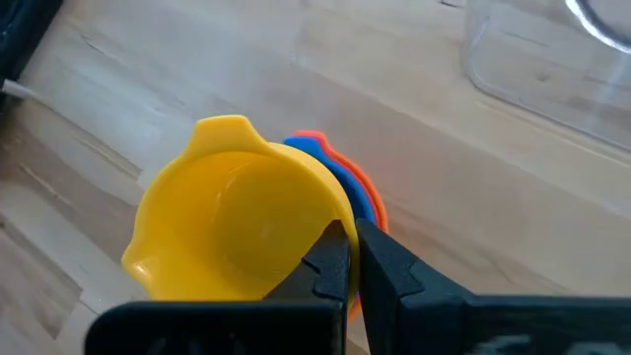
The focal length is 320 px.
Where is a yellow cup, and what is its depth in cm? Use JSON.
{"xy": [242, 202], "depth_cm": 12.6}
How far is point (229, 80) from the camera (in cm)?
23.6
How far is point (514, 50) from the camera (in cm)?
18.8
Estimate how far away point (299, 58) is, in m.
0.22
